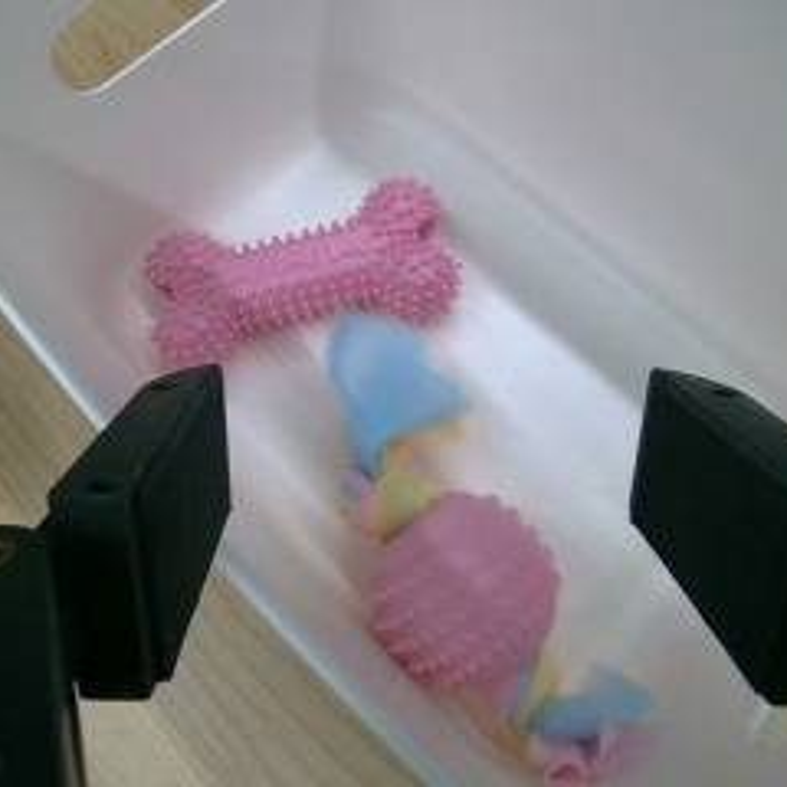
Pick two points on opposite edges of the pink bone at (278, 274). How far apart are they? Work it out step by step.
Real size ≈ 10.7 cm
Opposite edges: (160, 295), (441, 246)
Size in the image = √((441 - 160)² + (295 - 246)²) = 285 px
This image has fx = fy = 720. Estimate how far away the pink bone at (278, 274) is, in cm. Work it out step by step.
Depth = focal length × real size / size in the image = 720 × 10.7 / 285 = 27.0 cm
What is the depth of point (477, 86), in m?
0.28
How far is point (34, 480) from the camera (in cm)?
27.7
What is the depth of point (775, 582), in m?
0.07
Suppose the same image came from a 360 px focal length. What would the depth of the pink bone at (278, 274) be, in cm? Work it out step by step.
Depth = focal length × real size / size in the image = 360 × 10.7 / 285 = 13.5 cm
